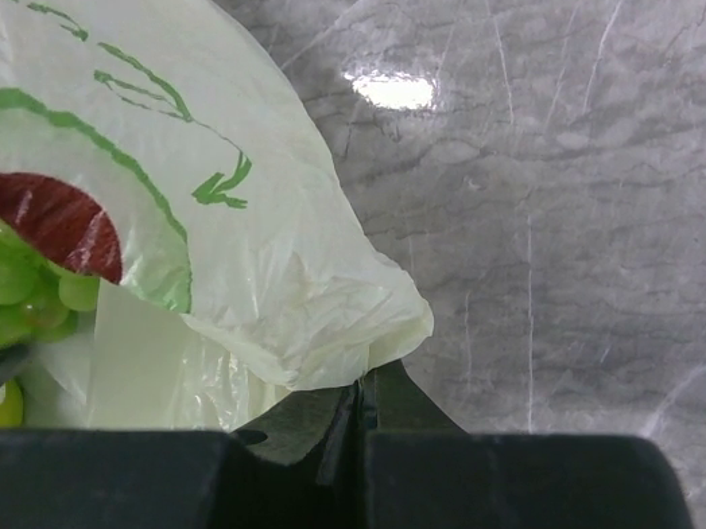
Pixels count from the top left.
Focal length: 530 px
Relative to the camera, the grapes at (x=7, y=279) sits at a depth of 21.9 cm.
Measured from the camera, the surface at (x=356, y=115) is 19.5 cm away.
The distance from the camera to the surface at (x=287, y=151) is 13.2 cm.
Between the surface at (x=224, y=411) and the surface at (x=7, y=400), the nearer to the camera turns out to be the surface at (x=224, y=411).
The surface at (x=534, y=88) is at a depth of 17.3 cm.
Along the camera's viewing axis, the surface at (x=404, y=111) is 18.9 cm out.
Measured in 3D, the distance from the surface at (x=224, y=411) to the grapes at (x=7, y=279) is 11.9 cm.
